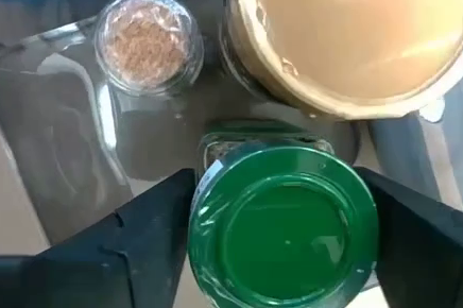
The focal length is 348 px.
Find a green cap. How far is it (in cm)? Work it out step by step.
Position in the image: (283, 216)
Edges: (189, 220), (377, 220)
Size in pixels = 377 - 189 = 188 px
Physical size ~ 4.3 cm
Depth = focal length * physical size / size in pixels = 348 * 4.3 / 188 = 8.0 cm
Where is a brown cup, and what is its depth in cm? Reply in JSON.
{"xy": [361, 17], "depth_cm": 7.3}
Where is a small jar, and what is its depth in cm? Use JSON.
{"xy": [147, 38], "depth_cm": 11.8}
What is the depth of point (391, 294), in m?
0.084
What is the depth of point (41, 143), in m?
0.177
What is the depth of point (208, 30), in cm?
17.9
